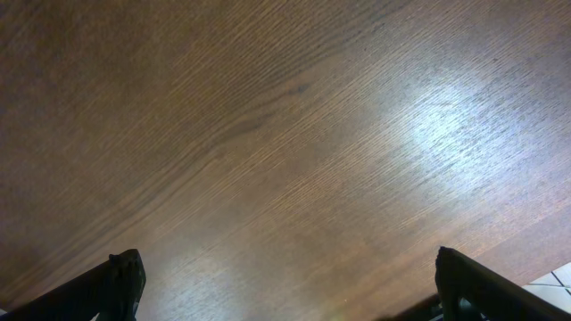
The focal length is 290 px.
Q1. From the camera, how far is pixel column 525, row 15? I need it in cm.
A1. 23.0 cm.

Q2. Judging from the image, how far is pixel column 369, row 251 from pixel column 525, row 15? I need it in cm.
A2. 25.9 cm.

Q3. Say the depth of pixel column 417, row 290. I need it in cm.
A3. 35.8 cm.

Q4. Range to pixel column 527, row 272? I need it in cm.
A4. 35.6 cm.

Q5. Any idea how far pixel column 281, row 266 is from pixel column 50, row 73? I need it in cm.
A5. 28.3 cm.

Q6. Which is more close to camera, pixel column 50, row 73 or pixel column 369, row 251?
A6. Pixel column 50, row 73.

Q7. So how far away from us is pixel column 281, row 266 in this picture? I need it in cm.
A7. 32.8 cm.

